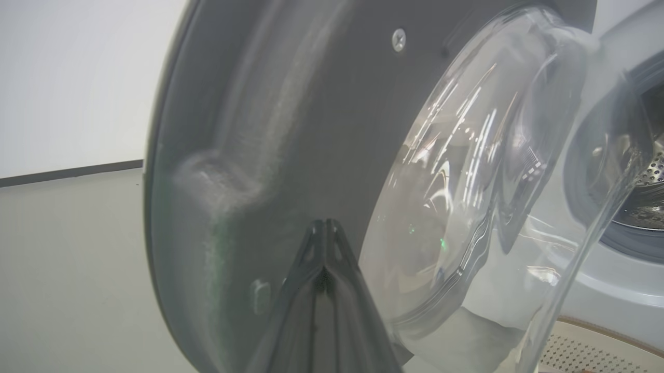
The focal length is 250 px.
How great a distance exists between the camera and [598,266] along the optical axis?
1.362ft

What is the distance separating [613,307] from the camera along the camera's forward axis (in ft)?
1.39

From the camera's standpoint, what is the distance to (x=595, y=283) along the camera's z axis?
424mm

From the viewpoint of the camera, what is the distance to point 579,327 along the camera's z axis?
45.5 centimetres

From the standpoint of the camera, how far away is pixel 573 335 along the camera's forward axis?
46.1cm

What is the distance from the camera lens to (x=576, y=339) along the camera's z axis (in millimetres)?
461

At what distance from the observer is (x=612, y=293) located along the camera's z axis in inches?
16.31

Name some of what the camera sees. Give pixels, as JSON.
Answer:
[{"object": "dark skirting strip", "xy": [67, 173]}, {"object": "white wall", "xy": [78, 78]}, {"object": "washing machine door", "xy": [290, 129]}]
